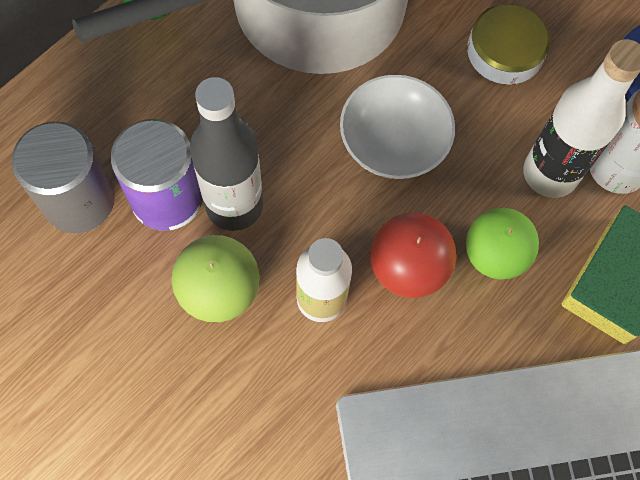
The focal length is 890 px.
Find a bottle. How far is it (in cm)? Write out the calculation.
Position in the image: (226, 158)
Edge pixels: (192, 157), (257, 150)
Apparent size = √((257 − 192)² + (157 − 150)²) = 65 px
Real size ≈ 5.7 cm
Depth = focal length × real size / apparent size = 890 × 5.7 / 65 = 78.0 cm
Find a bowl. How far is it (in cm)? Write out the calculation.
Position in the image: (397, 126)
Edge pixels: (340, 127), (454, 127)
Apparent size = 454 − 340 = 114 px
Real size ≈ 11.8 cm
Depth = focal length × real size / apparent size = 890 × 11.8 / 114 = 92.1 cm
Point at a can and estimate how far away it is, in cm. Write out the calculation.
Position in the image: (157, 173)
Edge pixels: (120, 183), (193, 166)
Apparent size = √((193 − 120)² + (183 − 166)²) = 75 px
Real size ≈ 6.8 cm
Depth = focal length × real size / apparent size = 890 × 6.8 / 75 = 80.7 cm
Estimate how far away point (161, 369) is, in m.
0.857
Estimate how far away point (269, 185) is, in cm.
92.4
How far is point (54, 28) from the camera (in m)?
1.302
